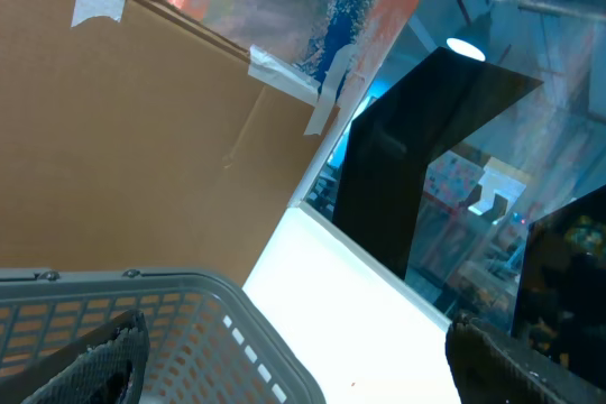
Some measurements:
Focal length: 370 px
### Before grasping the basket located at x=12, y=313, should you move the gripper right?
no

### how far forward must the claw go to be level with the basket
In centimetres, please. Leave out the unit.
23.0

